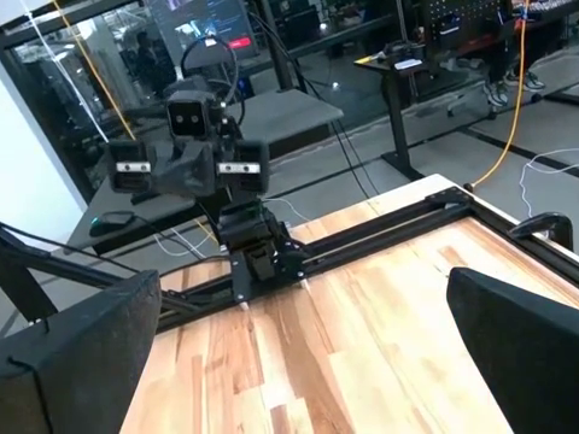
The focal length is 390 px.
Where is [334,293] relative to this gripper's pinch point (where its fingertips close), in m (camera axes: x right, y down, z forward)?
(0.064, 0.101, 0.505)

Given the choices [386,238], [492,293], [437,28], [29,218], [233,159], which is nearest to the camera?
[492,293]

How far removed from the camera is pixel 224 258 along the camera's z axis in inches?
31.17

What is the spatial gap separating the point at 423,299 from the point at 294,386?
0.702 feet

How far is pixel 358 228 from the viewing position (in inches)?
28.48

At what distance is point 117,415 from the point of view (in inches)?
3.20

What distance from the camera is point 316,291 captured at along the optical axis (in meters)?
0.633

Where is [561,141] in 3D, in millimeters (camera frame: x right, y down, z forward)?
(1738, -483, 2549)

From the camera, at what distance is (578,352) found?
0.069 m

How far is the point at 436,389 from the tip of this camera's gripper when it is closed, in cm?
39.4

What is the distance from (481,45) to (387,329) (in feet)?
7.289

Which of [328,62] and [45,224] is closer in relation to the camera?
[45,224]

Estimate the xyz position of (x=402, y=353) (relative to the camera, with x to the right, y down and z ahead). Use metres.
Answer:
(0.138, 0.168, 0.484)

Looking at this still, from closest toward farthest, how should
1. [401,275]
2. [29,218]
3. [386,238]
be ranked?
[401,275], [386,238], [29,218]

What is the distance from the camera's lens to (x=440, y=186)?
0.786 metres

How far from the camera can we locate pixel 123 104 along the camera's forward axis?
3486 mm

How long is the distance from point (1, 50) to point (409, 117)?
3558 millimetres

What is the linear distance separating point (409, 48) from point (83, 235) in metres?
2.177

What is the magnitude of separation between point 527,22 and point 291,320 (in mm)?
2416

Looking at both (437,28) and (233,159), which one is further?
(437,28)

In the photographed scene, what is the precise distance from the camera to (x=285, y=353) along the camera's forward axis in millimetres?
538

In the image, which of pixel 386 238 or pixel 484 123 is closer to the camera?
pixel 386 238

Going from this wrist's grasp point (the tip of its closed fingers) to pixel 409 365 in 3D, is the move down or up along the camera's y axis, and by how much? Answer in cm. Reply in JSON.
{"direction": "down", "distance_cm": 15.8}

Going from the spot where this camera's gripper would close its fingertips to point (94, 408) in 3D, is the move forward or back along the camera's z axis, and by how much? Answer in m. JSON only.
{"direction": "back", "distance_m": 0.037}

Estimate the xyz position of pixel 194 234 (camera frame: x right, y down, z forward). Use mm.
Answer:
(-657, 121, 2678)

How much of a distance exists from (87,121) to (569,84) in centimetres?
414.4

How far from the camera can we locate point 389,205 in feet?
2.577
